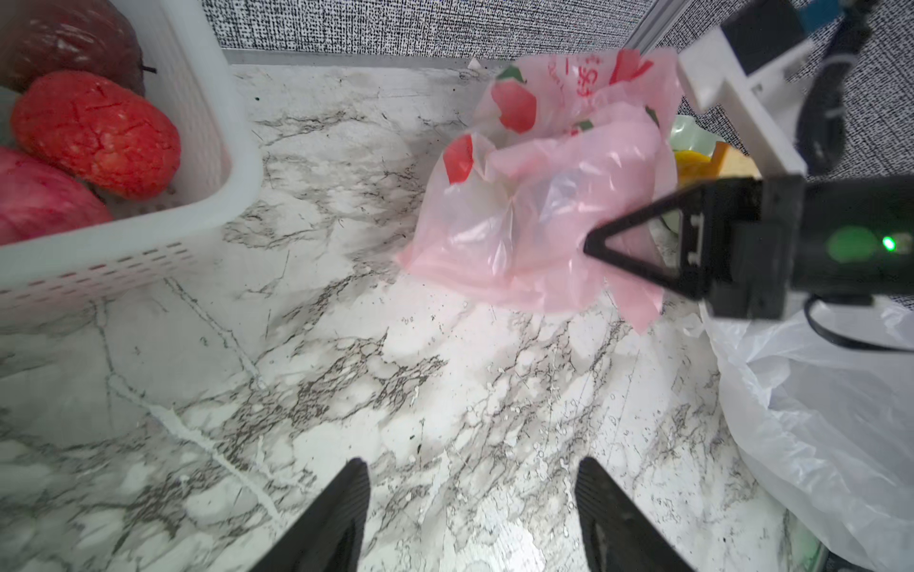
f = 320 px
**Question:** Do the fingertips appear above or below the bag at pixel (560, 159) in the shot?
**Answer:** The fingertips appear below the bag at pixel (560, 159) in the shot.

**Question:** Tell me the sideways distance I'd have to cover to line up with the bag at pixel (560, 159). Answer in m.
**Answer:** To line the gripper up with the bag at pixel (560, 159), it needs to move 0.059 m right.

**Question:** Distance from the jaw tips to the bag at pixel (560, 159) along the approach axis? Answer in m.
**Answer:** The remaining forward travel before the fingers are even with the bag at pixel (560, 159) is 0.154 m.

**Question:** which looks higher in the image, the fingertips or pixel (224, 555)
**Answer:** In the image, the fingertips appear higher than pixel (224, 555).

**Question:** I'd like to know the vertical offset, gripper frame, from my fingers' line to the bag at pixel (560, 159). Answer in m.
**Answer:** Seen from the wrist camera, the bag at pixel (560, 159) sits off the gripper axis vertically, at 0.066 m up.

